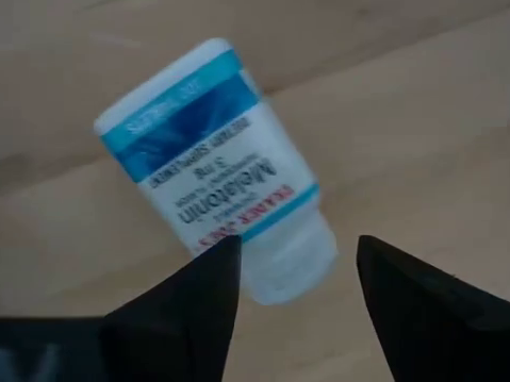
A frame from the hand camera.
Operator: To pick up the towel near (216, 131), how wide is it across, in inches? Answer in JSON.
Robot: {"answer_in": null}
Operator: Where in the image can you see the blue label? Answer in JSON.
Robot: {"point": [213, 170]}
